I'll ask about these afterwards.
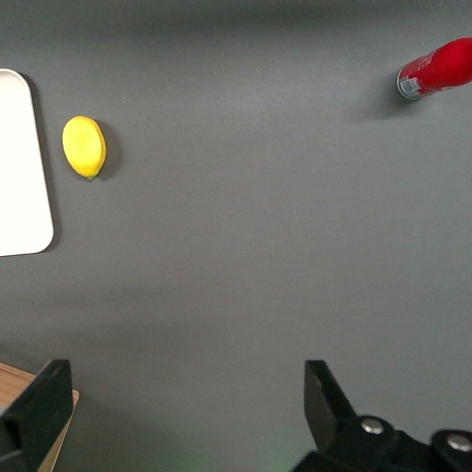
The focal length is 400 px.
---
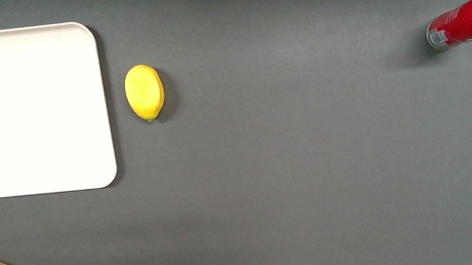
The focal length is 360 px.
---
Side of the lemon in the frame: left.
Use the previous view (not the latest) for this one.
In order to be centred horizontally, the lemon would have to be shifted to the right.
